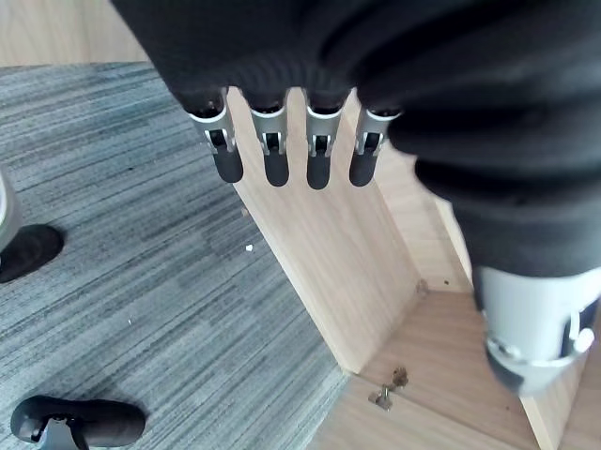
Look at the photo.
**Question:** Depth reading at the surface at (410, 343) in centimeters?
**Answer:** roughly 69.3cm

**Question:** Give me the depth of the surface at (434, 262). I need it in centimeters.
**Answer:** roughly 78.1cm

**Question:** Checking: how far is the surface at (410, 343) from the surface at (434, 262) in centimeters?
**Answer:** roughly 23.0cm

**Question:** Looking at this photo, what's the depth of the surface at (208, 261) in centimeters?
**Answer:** roughly 59.2cm

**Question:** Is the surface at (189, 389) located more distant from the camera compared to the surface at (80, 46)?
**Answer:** yes

